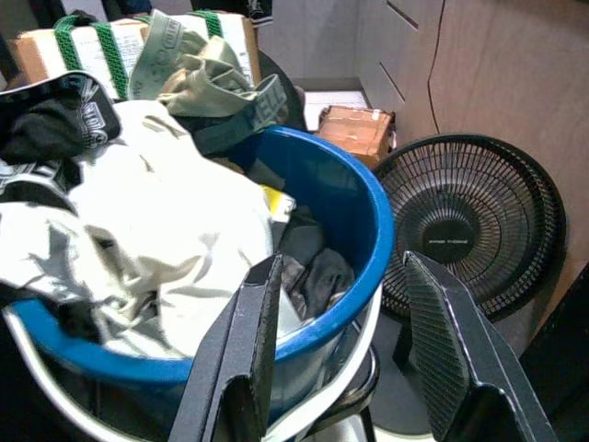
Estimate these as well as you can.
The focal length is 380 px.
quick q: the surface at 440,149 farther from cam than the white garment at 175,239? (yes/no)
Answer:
Yes
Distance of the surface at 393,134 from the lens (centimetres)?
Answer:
Somewhere near 131.6 centimetres.
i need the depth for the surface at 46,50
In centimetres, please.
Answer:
Roughly 37.0 centimetres from the viewpoint.
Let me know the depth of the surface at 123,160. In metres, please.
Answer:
0.283 metres, roughly.
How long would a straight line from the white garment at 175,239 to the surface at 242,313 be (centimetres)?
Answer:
roughly 17.3 centimetres
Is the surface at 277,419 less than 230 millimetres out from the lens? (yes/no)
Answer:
No
